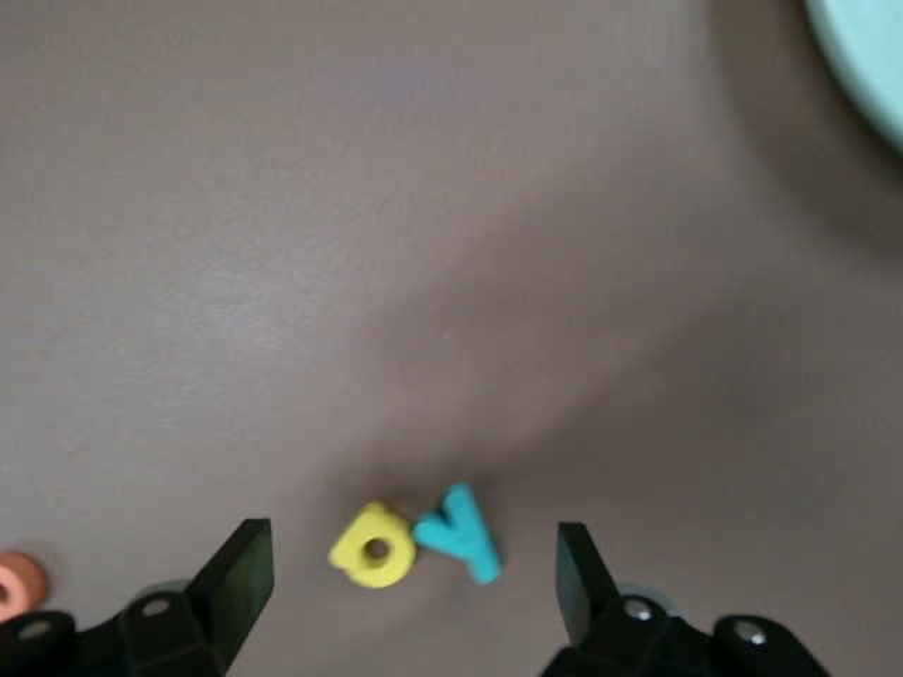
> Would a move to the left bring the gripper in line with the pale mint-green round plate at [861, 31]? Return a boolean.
False
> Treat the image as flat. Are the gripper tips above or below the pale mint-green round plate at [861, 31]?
Below.
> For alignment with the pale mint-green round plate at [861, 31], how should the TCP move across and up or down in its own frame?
Right: 0.128 metres, up: 0.149 metres.
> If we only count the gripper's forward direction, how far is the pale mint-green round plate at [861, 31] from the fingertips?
Approximately 0.008 metres.
